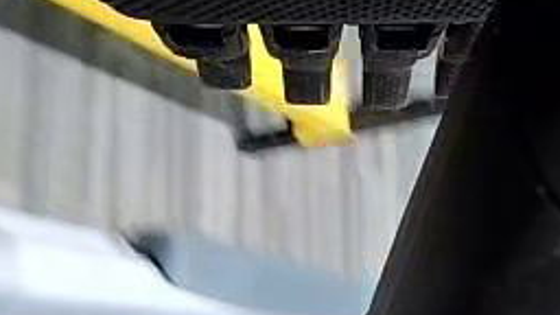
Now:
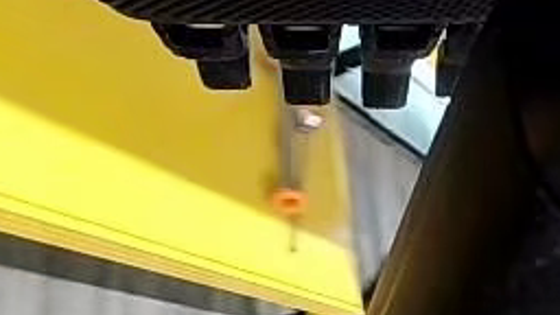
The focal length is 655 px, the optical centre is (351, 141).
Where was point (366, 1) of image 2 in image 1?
on the gripper
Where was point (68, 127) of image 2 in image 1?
out of view
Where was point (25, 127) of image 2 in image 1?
out of view
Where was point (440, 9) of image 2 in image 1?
on the gripper
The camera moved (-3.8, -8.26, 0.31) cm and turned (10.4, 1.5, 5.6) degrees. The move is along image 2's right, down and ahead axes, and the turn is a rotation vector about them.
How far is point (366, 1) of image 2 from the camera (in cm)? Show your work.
Same point in image 1: it moves with the camera, so can't triangulate
Depth: about 11.2 cm
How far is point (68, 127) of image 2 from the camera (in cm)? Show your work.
Same point in image 1: out of view, so can't triangulate
Depth: about 56.8 cm
